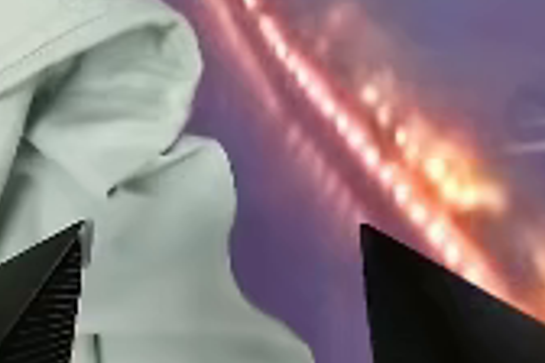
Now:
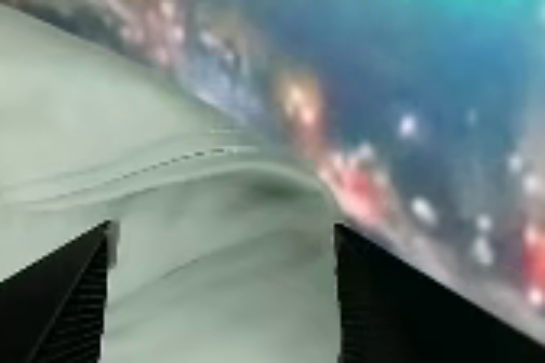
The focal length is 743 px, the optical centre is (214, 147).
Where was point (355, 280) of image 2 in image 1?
on the gripper
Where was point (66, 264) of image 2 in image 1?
on the gripper
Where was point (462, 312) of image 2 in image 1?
on the gripper
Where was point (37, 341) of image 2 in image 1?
on the gripper
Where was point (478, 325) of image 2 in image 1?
on the gripper
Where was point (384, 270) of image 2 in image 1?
on the gripper
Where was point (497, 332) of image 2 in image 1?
on the gripper
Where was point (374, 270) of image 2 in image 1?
on the gripper
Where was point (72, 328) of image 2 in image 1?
on the gripper
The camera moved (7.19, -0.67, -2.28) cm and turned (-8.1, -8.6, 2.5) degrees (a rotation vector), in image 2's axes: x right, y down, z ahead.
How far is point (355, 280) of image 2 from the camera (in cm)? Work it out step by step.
In image 1: it moves with the camera, so can't triangulate
Depth ≈ 17.5 cm
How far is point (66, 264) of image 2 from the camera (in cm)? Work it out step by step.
In image 1: it moves with the camera, so can't triangulate
Depth ≈ 16.8 cm
